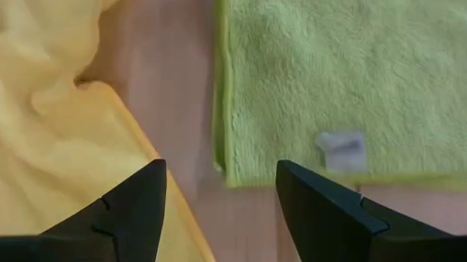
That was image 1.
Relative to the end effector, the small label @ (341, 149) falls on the right.
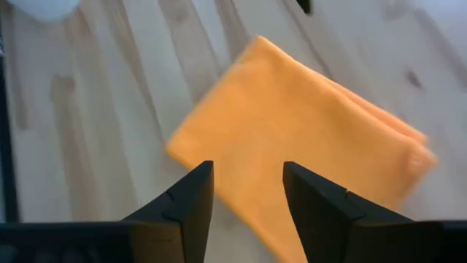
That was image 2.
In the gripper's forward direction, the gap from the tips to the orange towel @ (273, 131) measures twelve centimetres.
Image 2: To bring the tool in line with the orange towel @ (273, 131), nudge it right.
